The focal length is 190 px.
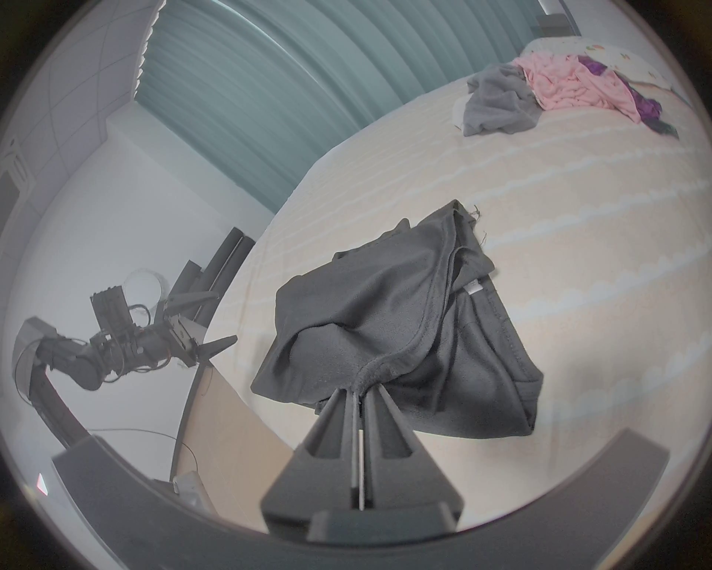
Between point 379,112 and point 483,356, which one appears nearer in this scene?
point 483,356

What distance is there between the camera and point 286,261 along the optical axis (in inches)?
18.92

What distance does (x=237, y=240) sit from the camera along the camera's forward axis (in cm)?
210.4

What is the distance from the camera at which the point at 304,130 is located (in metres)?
1.423

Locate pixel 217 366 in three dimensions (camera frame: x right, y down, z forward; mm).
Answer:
(-390, 227, 448)

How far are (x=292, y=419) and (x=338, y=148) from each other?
1.417m

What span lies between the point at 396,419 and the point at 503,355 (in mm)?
99

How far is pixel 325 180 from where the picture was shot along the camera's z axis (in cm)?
70.7

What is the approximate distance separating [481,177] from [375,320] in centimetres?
23.7

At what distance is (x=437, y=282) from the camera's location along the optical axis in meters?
0.151

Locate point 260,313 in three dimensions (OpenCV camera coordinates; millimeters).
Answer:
(-220, 64, 416)

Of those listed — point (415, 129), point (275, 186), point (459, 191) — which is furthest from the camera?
point (275, 186)

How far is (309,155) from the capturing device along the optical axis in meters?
1.674

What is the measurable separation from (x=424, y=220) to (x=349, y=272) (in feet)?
0.364

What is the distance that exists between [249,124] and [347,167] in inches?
67.33

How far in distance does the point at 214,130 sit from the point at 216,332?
2.229 meters

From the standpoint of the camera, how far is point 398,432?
0.054 meters

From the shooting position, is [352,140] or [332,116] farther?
[332,116]

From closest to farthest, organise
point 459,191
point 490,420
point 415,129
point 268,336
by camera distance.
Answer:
1. point 490,420
2. point 459,191
3. point 268,336
4. point 415,129

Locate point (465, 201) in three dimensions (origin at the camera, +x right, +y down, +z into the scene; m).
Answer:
(0.138, -0.106, 0.211)

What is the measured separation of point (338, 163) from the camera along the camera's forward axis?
76.4 cm

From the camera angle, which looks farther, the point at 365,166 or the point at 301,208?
the point at 301,208

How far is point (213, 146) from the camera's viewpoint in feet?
5.153
